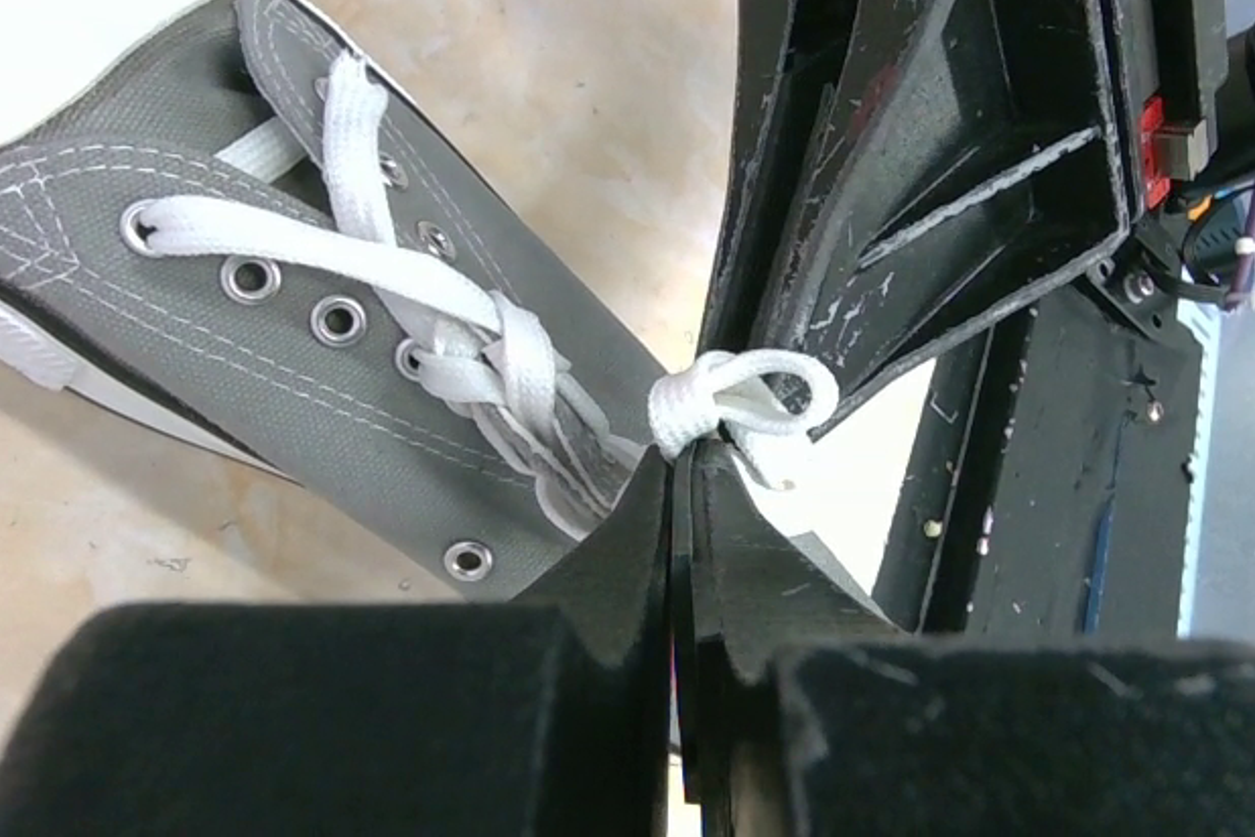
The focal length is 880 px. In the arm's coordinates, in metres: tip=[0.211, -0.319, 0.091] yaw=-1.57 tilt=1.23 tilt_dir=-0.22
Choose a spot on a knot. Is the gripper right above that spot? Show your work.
Knot: at (707, 399)
Where the gripper would land: (516, 510)
Offset right in the image ≈ -0.008 m (measured parallel to the ground, though from here the point appears right of the landing spot)
Offset up in the image ≈ 0.006 m
Image right, in the arm's axes = (cos(yaw), sin(yaw)) = (cos(-1.57), sin(-1.57)) = (0.001, -1.000)
Image up, in the arm's axes = (-sin(yaw), cos(yaw)) = (1.000, 0.001)
Move = offset right × image right + offset up × image up = -0.008 × (0.001, -1.000) + 0.006 × (1.000, 0.001) = (0.006, 0.008) m
Goal = tip + move = (0.211, -0.319) + (0.006, 0.008) = (0.217, -0.311) m
Length of the move = √(0.006² + 0.008²) = 0.010 m
Lined up (within 0.02 m)? 0.010 < 0.02, so yes
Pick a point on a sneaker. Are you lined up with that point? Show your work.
Sneaker: at (126, 161)
Where the gripper would land: (516, 510)
Offset right in the image ≈ -0.089 m
Offset up in the image ≈ 0.044 m
Image right, in the arm's axes = (cos(yaw), sin(yaw)) = (cos(-1.57), sin(-1.57)) = (0.001, -1.000)
Image up, in the arm's axes = (-sin(yaw), cos(yaw)) = (1.000, 0.001)
Move = offset right × image right + offset up × image up = -0.089 × (0.001, -1.000) + 0.044 × (1.000, 0.001) = (0.044, 0.089) m
Goal = tip + move = (0.211, -0.319) + (0.044, 0.089) = (0.255, -0.230) m
Length of the move = √(0.044² + 0.089²) = 0.099 m
Lined up (within 0.02 m)? 0.099 ≥ 0.02, so no
